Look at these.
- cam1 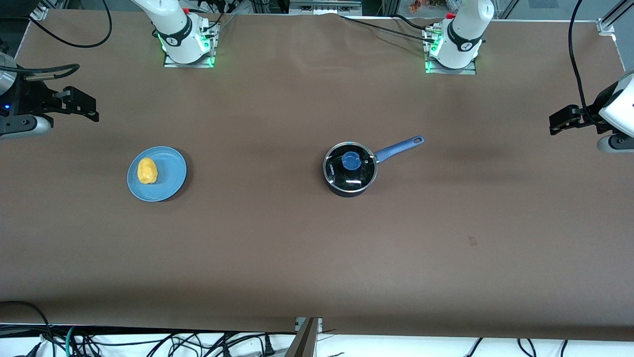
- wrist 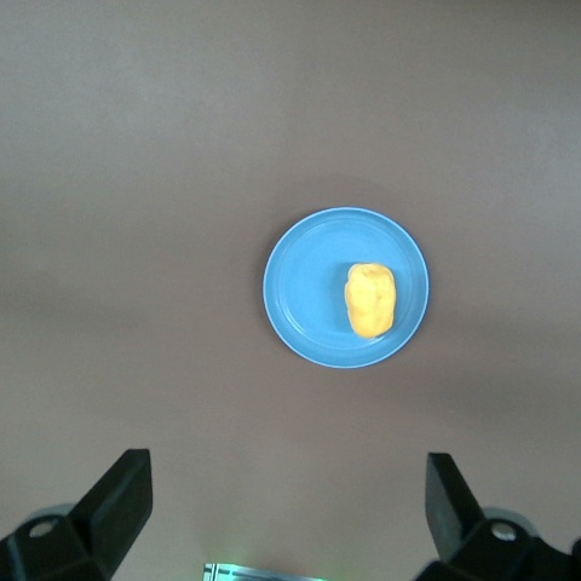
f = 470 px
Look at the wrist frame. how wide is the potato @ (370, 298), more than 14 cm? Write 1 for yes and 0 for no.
0
